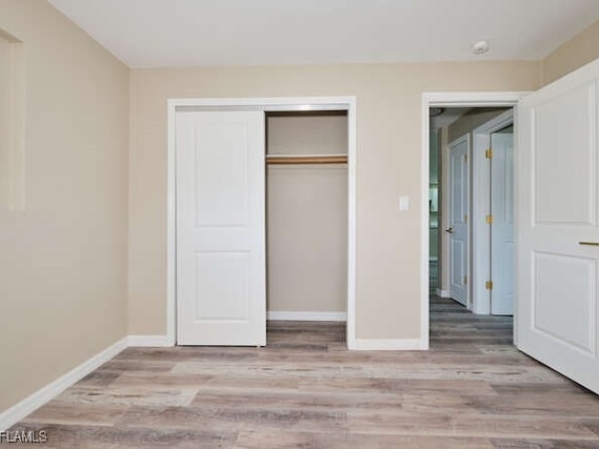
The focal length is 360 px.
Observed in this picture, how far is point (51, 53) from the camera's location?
2.20 metres

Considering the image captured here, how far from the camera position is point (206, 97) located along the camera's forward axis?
3.03 meters

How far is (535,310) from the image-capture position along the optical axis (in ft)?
8.62

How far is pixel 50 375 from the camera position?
7.16 feet

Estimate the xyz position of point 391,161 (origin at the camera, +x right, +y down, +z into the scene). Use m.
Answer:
(0.75, -0.51, 2.93)

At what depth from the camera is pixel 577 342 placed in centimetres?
223

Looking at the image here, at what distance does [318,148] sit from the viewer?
12.6 feet

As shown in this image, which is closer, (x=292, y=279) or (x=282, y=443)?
(x=282, y=443)

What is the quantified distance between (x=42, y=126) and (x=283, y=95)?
1666 mm

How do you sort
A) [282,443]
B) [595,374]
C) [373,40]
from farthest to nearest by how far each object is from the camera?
[373,40] > [595,374] > [282,443]

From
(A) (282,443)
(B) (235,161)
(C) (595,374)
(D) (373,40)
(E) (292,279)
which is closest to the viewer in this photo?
(A) (282,443)

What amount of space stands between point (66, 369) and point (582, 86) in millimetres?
3661

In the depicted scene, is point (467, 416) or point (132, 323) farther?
point (132, 323)

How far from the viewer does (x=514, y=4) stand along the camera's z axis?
213cm

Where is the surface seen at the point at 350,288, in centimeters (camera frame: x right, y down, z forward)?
(42, 53, 296)

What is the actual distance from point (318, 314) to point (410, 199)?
1.68 metres

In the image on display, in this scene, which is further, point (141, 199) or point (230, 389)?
point (141, 199)

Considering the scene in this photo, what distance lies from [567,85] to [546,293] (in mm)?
1402

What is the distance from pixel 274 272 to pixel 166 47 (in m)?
2.33

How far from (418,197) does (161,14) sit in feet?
7.27

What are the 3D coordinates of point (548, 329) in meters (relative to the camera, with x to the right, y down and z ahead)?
(1.75, 0.74, 2.49)

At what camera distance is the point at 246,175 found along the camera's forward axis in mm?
3032

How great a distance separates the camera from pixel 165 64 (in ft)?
9.84
